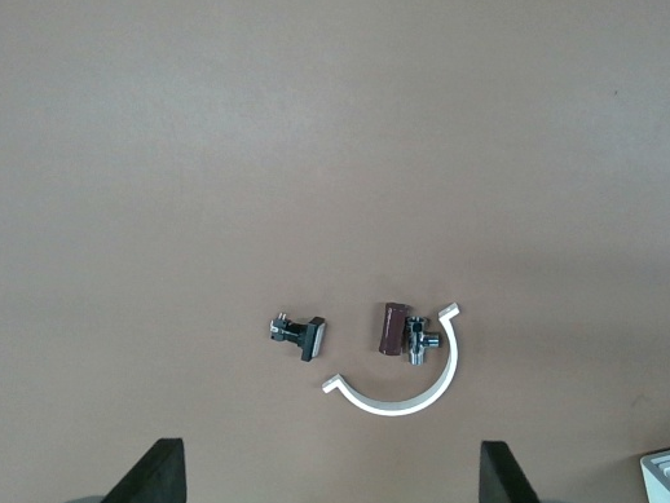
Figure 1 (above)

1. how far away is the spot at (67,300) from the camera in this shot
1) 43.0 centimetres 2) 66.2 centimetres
2)
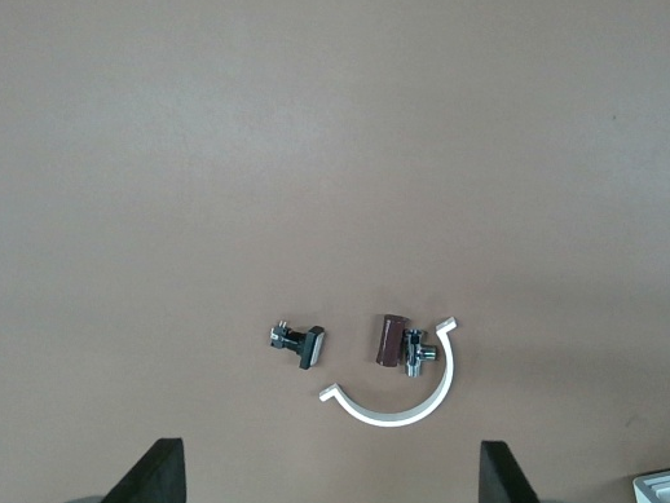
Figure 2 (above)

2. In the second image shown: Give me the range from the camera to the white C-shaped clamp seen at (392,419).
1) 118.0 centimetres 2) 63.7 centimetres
2)
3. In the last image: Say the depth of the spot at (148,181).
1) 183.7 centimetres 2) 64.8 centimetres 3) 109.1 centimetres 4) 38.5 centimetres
2)
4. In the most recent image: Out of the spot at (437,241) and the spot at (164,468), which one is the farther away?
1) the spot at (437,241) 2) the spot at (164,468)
1)
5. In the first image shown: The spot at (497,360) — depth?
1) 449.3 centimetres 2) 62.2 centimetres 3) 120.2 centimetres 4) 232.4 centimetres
2)
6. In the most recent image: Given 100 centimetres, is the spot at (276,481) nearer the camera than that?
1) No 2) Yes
2)
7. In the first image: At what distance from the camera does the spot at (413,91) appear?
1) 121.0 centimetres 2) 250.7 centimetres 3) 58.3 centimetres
3)
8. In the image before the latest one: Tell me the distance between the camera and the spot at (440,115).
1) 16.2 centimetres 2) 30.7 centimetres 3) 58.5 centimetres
3)
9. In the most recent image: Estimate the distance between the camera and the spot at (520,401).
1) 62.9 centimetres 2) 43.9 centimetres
1)
